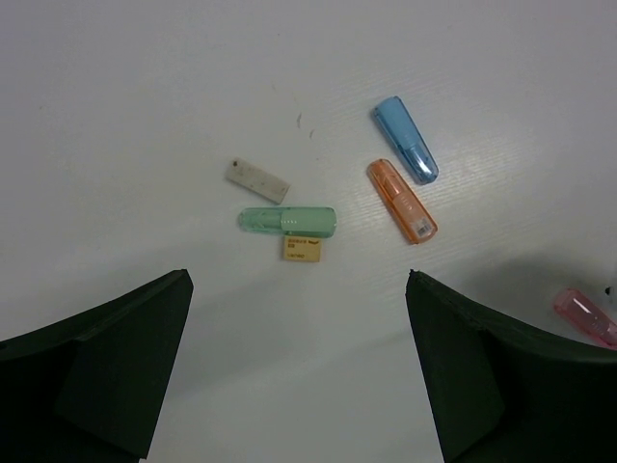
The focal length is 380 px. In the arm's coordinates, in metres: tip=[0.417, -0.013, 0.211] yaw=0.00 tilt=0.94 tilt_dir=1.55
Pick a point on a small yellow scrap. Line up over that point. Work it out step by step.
Small yellow scrap: at (299, 248)
Going straight down, the gripper lands at: (299, 267)
Offset right in the image ~ 0.000 m
Offset up in the image ~ 0.017 m
Image right, in the arm's axes = (cos(yaw), sin(yaw)) = (cos(0.00), sin(0.00)) = (1.000, 0.000)
Image up, in the arm's axes = (-sin(yaw), cos(yaw)) = (0.000, 1.000)
Move = offset right * image right + offset up * image up = 0.000 * (1.000, 0.000) + 0.017 * (0.000, 1.000) = (0.000, 0.017) m
Goal = tip + move = (0.417, -0.013) + (0.000, 0.017) = (0.417, 0.004) m
Distance to move = sqrt(0.000**2 + 0.017**2) = 0.017 m
Lined up already (within 0.02 m)? 0.017 < 0.02, so yes
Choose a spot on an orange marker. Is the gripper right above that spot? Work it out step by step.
Orange marker: at (415, 221)
Going straight down, the gripper lands at: (299, 267)
Offset right in the image ~ 0.104 m
Offset up in the image ~ 0.039 m
Image right, in the arm's axes = (cos(yaw), sin(yaw)) = (cos(0.00), sin(0.00)) = (1.000, 0.000)
Image up, in the arm's axes = (-sin(yaw), cos(yaw)) = (0.000, 1.000)
Move = offset right * image right + offset up * image up = 0.104 * (1.000, 0.000) + 0.039 * (0.000, 1.000) = (0.104, 0.039) m
Goal = tip + move = (0.417, -0.013) + (0.104, 0.039) = (0.521, 0.026) m
Distance to move = sqrt(0.104**2 + 0.039**2) = 0.111 m
Lined up (within 0.02 m)? 0.111 >= 0.02, so no
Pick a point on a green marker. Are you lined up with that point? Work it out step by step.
Green marker: at (315, 222)
Going straight down, the gripper lands at: (299, 267)
Offset right in the image ~ 0.015 m
Offset up in the image ~ 0.039 m
Image right, in the arm's axes = (cos(yaw), sin(yaw)) = (cos(0.00), sin(0.00)) = (1.000, 0.000)
Image up, in the arm's axes = (-sin(yaw), cos(yaw)) = (0.000, 1.000)
Move = offset right * image right + offset up * image up = 0.015 * (1.000, 0.000) + 0.039 * (0.000, 1.000) = (0.015, 0.039) m
Goal = tip + move = (0.417, -0.013) + (0.015, 0.039) = (0.432, 0.026) m
Distance to move = sqrt(0.015**2 + 0.039**2) = 0.042 m
Lined up (within 0.02 m)? 0.042 >= 0.02, so no
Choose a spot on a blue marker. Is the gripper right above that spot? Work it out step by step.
Blue marker: at (390, 113)
Going straight down, the gripper lands at: (299, 267)
Offset right in the image ~ 0.083 m
Offset up in the image ~ 0.136 m
Image right, in the arm's axes = (cos(yaw), sin(yaw)) = (cos(0.00), sin(0.00)) = (1.000, 0.000)
Image up, in the arm's axes = (-sin(yaw), cos(yaw)) = (0.000, 1.000)
Move = offset right * image right + offset up * image up = 0.083 * (1.000, 0.000) + 0.136 * (0.000, 1.000) = (0.083, 0.136) m
Goal = tip + move = (0.417, -0.013) + (0.083, 0.136) = (0.500, 0.123) m
Distance to move = sqrt(0.083**2 + 0.136**2) = 0.159 m
Lined up (within 0.02 m)? 0.159 >= 0.02, so no
